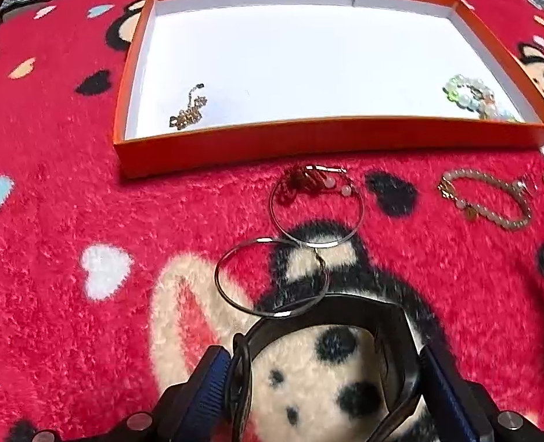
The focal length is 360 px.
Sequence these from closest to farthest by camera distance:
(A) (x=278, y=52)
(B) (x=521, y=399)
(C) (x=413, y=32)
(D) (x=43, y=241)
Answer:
(B) (x=521, y=399) < (D) (x=43, y=241) < (A) (x=278, y=52) < (C) (x=413, y=32)

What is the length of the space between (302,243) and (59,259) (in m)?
0.130

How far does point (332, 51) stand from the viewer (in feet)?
0.827

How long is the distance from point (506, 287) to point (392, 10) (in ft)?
0.936

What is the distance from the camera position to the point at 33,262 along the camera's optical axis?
0.167 meters

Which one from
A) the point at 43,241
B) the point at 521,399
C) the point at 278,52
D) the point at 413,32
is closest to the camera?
the point at 521,399

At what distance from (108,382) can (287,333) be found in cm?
8.6

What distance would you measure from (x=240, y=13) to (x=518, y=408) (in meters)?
0.347

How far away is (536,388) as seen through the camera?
130 mm

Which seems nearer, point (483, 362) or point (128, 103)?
point (483, 362)

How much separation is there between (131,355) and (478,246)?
187 millimetres

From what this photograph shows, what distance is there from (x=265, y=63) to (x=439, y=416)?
0.238 metres

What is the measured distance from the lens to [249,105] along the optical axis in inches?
8.58

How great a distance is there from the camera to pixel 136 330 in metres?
0.150

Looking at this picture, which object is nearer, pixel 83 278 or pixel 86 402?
pixel 86 402

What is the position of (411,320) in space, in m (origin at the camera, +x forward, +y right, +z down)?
(0.152, 0.064, 0.046)

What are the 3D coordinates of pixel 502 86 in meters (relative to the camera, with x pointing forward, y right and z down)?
(0.254, 0.198, -0.126)

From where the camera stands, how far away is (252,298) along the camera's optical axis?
0.158m

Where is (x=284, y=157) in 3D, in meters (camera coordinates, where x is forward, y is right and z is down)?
(0.199, 0.006, -0.036)

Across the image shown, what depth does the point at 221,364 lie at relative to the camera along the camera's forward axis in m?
0.104

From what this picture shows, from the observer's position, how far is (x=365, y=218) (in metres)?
0.180

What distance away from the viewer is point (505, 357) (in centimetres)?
14.0

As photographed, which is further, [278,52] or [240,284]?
[278,52]
